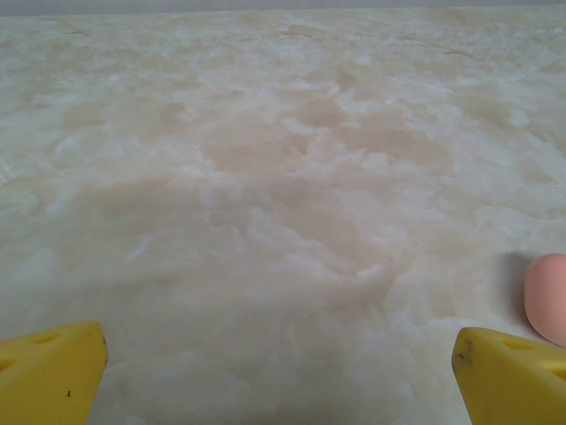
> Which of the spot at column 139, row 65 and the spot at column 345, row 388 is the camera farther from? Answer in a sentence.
In this photo, of the spot at column 139, row 65 and the spot at column 345, row 388, the more distant one is the spot at column 139, row 65.
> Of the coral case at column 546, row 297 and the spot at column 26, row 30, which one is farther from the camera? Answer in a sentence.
Measured from the camera, the farther of the spot at column 26, row 30 and the coral case at column 546, row 297 is the spot at column 26, row 30.
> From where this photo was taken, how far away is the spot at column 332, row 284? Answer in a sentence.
Relative to the camera, the spot at column 332, row 284 sits at a depth of 17.0 cm.
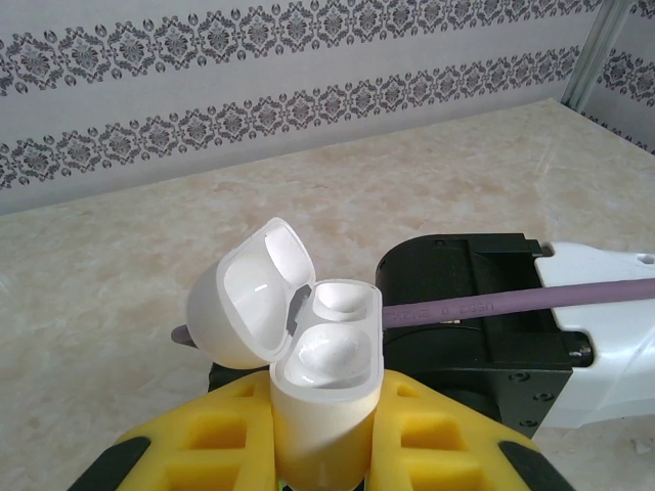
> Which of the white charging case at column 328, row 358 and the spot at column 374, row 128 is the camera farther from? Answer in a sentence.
In this photo, of the white charging case at column 328, row 358 and the spot at column 374, row 128, the more distant one is the spot at column 374, row 128.
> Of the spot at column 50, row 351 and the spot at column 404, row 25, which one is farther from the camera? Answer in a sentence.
Measured from the camera, the farther of the spot at column 404, row 25 and the spot at column 50, row 351 is the spot at column 404, row 25.
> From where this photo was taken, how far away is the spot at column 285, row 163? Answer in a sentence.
Relative to the camera, the spot at column 285, row 163 sits at a depth of 70.9 cm.
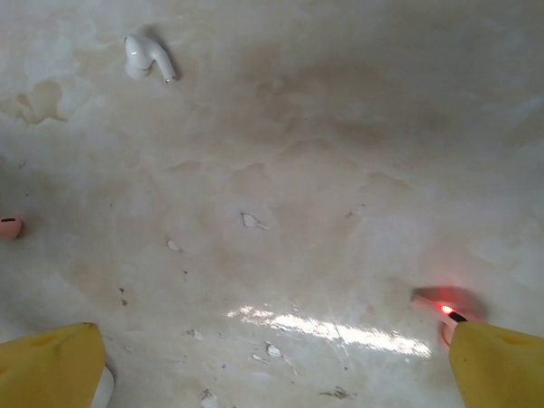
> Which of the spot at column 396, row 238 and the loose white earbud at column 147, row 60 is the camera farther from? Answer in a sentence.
In this photo, of the spot at column 396, row 238 and the loose white earbud at column 147, row 60, the more distant one is the loose white earbud at column 147, row 60.
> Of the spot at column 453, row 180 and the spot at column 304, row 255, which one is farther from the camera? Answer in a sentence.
Measured from the camera, the farther of the spot at column 304, row 255 and the spot at column 453, row 180 is the spot at column 304, row 255.
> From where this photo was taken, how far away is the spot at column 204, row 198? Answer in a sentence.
Relative to the camera, the spot at column 204, row 198 sits at a depth of 19.6 cm.
